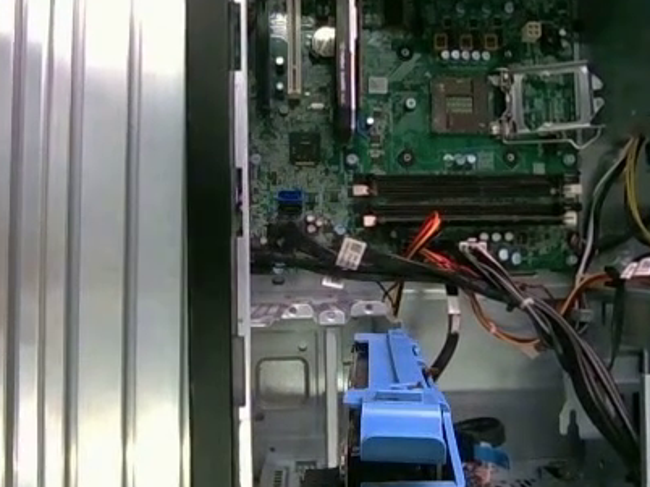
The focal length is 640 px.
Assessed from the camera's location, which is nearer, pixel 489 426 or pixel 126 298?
pixel 489 426

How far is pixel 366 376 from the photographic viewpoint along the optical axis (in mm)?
165

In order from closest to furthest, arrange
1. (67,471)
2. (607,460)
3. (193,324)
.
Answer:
(193,324) → (607,460) → (67,471)

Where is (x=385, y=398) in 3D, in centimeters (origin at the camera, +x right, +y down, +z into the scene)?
(1.3, 3.4, 14.0)

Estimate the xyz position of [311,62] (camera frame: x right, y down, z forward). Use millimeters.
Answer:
(-9, -125, 443)

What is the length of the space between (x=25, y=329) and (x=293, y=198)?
207 millimetres

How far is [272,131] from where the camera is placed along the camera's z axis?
445 mm

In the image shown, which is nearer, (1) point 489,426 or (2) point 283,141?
(1) point 489,426

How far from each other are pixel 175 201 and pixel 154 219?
0.063 feet

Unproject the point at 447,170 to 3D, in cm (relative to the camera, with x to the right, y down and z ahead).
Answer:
(8.6, -5.1, 45.0)

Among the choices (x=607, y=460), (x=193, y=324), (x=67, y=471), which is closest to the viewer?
(x=193, y=324)

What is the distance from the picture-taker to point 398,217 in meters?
0.430

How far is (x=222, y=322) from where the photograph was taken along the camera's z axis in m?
0.286

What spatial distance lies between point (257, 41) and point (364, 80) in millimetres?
78

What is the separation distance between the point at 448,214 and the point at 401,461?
32.7 cm

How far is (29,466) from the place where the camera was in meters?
0.450

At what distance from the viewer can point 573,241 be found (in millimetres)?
448

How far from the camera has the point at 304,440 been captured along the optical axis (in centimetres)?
45.3

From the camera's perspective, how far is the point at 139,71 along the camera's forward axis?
1.503 ft

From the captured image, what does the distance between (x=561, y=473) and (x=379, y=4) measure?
0.362 metres

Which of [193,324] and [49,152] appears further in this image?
[49,152]

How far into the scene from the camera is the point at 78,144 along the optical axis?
45.6 cm

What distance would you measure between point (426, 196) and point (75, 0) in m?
0.283
